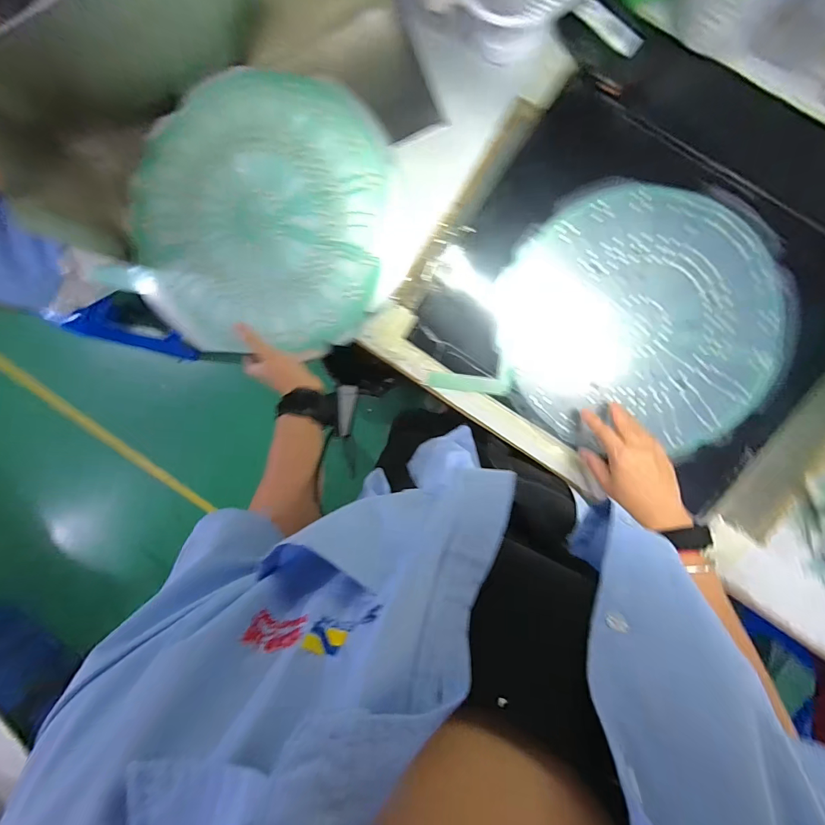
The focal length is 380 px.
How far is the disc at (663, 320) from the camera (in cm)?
50.6
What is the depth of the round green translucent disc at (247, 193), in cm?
51.3
